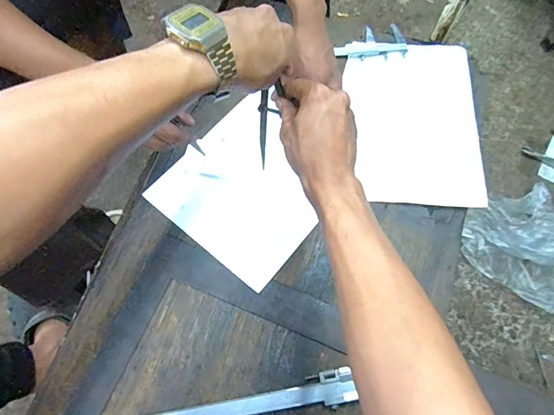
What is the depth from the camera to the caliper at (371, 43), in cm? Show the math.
Edge pixels: (333, 49), (405, 38)
Actual size across the view ~ 12.6 cm
Size in the image = sqrt((405 - 333)**2 + (49 - 38)**2) = 73 px
Focal length ~ 390 px
Depth = focal length * actual size / size in the image = 390 * 12.6 / 73 = 67.3 cm
